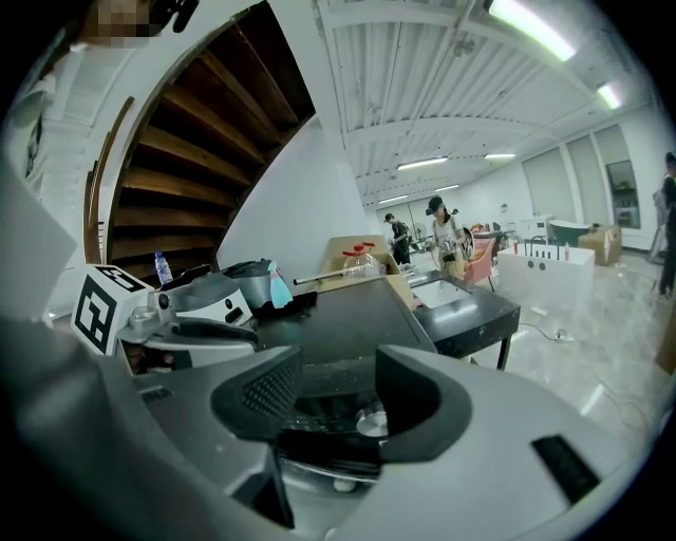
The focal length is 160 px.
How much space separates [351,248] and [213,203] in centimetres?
138.5

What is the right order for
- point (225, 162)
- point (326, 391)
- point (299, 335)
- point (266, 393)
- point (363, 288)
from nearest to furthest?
point (266, 393) < point (326, 391) < point (299, 335) < point (363, 288) < point (225, 162)

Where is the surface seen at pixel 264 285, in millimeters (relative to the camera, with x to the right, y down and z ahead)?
(-576, 163, 1189)

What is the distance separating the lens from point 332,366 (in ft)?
0.786

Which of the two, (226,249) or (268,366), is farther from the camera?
(226,249)

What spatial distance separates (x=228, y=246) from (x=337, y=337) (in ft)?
6.142

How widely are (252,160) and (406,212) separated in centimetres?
520.8

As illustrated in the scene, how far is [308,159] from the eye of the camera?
1.457 meters

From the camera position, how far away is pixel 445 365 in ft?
0.208

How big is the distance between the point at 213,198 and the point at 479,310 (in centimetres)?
212.0

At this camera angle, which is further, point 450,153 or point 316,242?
point 450,153

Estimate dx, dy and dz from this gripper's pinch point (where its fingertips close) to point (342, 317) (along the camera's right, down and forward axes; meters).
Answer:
(0.022, 0.089, 0.311)

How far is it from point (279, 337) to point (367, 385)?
0.283m

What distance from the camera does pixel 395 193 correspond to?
4737 mm

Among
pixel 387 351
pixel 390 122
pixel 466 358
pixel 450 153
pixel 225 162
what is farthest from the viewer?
pixel 450 153

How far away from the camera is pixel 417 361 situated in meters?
0.073

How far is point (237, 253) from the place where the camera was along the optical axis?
165.4 cm

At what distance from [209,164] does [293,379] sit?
1534 mm

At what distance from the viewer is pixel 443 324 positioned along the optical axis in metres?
0.642

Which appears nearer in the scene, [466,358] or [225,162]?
[466,358]

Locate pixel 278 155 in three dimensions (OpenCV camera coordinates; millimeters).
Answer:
(-629, -1167, 1442)

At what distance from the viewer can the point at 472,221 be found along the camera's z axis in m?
4.818

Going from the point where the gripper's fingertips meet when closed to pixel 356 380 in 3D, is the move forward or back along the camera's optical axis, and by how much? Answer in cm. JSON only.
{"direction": "forward", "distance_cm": 8.9}

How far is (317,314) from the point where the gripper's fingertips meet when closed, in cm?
39.7

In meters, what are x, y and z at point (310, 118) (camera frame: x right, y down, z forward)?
(-0.291, -1.559, 1.323)

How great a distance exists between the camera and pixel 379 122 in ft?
5.909

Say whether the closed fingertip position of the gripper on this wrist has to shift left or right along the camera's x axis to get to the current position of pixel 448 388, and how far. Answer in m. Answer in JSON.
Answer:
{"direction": "right", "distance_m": 0.053}
